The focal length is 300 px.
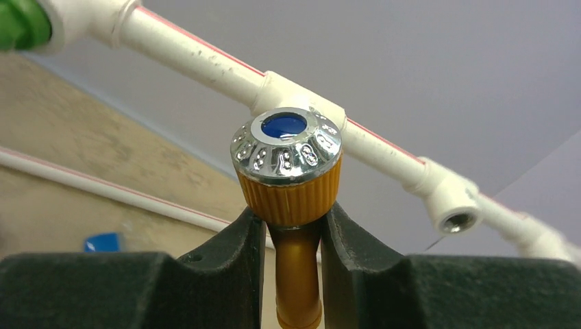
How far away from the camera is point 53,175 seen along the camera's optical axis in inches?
18.32

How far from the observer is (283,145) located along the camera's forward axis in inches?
3.74

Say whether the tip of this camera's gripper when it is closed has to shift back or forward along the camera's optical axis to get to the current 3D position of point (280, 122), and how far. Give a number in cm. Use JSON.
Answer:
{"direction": "back", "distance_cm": 4.1}

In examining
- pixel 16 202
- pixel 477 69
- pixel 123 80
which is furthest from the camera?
pixel 123 80

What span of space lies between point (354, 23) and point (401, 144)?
0.259 meters

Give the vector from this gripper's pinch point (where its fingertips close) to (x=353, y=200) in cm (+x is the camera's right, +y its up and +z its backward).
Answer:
(14.1, -5.9, -56.9)

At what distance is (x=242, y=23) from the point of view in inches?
22.10

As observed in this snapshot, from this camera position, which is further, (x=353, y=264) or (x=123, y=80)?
(x=123, y=80)

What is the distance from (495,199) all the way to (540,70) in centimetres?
27.5

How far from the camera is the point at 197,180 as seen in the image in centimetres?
64.3

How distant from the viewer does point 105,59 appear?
647 mm

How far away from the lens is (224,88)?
0.652ft

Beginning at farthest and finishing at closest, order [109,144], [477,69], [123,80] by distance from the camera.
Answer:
[123,80], [109,144], [477,69]

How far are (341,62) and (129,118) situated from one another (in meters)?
0.482

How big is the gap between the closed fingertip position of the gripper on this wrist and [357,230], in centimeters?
5.8

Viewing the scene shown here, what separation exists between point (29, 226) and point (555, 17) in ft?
2.792

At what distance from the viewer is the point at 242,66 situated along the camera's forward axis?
0.650 ft

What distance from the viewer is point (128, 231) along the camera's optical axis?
48.0cm

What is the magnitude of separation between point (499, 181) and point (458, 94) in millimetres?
225

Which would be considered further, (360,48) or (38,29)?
(360,48)

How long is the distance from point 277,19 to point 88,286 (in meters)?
0.589

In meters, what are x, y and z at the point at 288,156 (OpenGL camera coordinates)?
(-0.003, 0.004, -0.094)

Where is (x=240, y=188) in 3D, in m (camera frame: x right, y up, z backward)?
(-0.131, -0.043, -0.698)

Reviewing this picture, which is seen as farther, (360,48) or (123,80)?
(123,80)

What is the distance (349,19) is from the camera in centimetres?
52.0

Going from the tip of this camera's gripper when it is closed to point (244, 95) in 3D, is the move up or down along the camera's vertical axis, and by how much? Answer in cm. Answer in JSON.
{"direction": "up", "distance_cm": 6.5}

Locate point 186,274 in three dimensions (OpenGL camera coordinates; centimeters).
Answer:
(-1.6, -1.5, -4.3)
